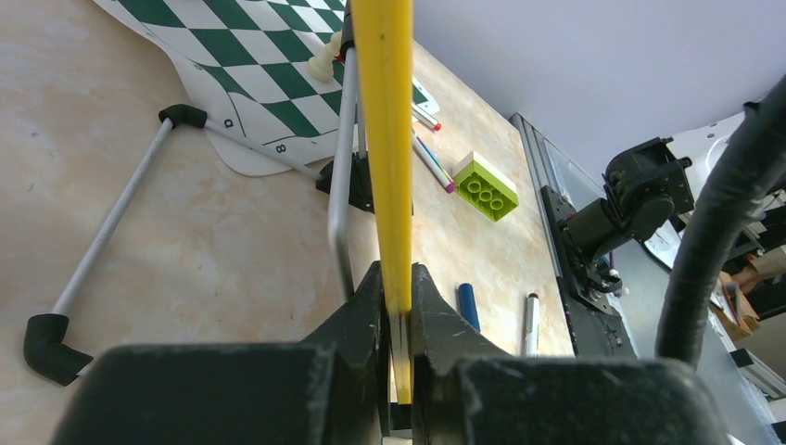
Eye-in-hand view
Input: How wide does the green brick near (x=484, y=187) measure in meters? Reply in plain English.
Output: roughly 0.042 metres
Input: Work out how far the green brick near (x=484, y=187) is from the camera's viewpoint. (in meters) Reply in plain English.
Output: 0.404 metres or so.
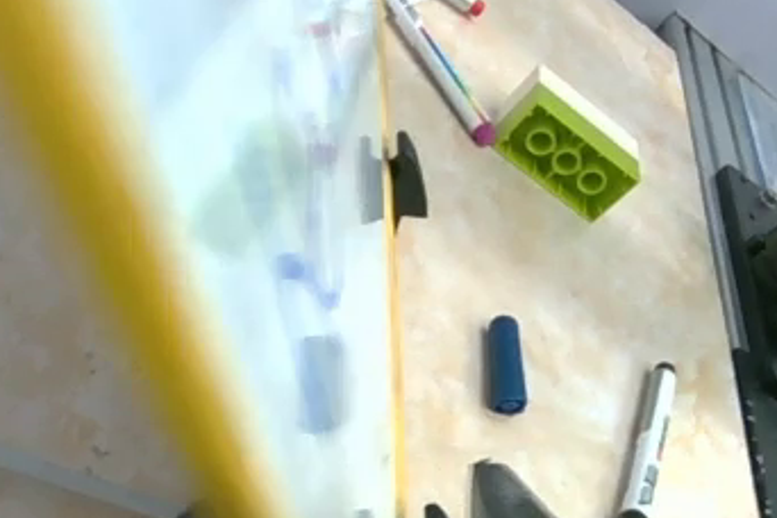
Input: Work out how far the green brick is from the camera's viewpoint. (in meters) Reply in plain English.
Output: 0.455 metres or so.
